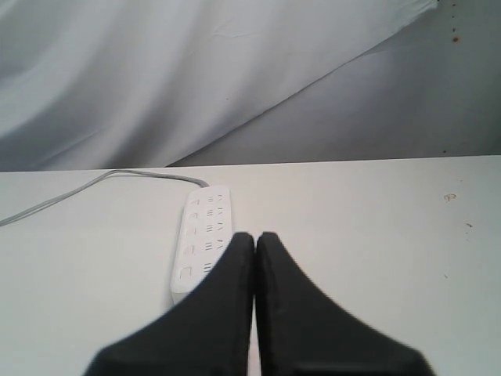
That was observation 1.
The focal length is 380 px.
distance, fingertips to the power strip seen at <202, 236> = 0.40m
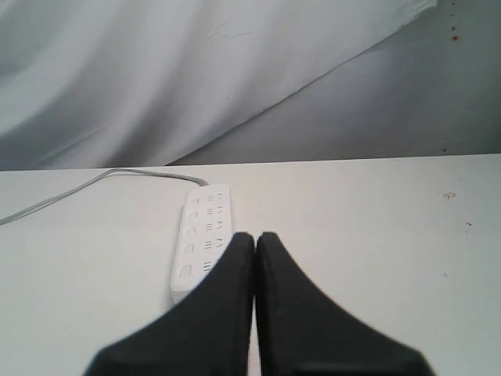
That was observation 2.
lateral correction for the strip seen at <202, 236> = left
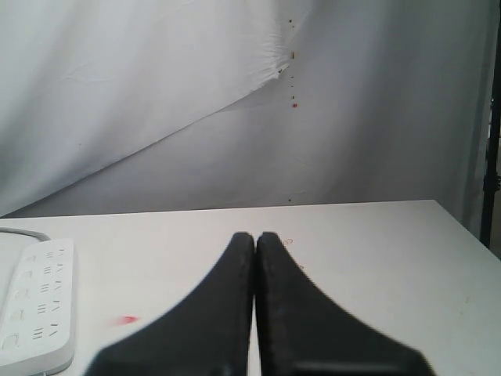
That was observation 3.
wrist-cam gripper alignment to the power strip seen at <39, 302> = 0.24m to the left and 0.22m down
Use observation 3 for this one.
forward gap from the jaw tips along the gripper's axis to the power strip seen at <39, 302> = 0.27m
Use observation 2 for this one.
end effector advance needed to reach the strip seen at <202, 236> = 0.34m
